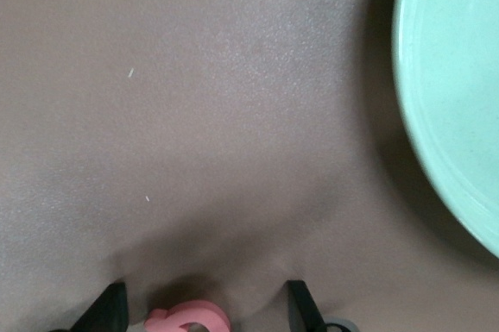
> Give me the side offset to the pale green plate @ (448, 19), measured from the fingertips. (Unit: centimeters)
9.7 centimeters right.
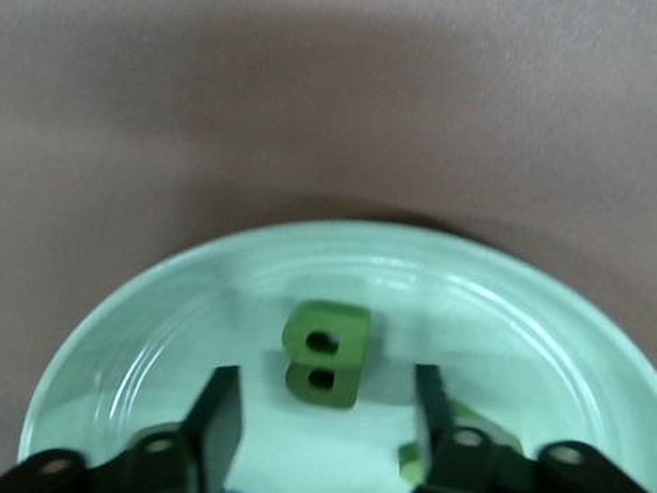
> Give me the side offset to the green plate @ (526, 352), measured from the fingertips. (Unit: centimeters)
6.0 centimeters right.
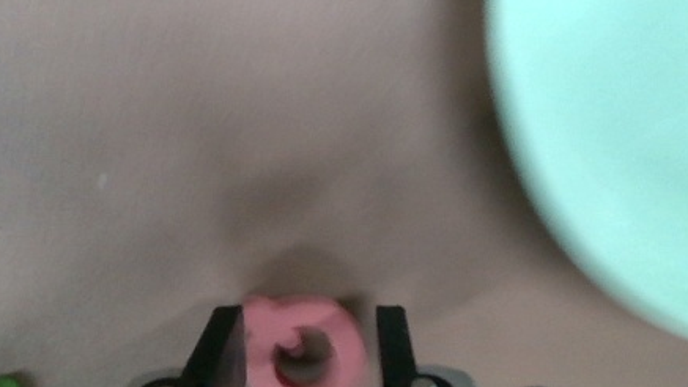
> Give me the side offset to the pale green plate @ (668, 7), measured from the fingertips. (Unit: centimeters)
9.7 centimeters right.
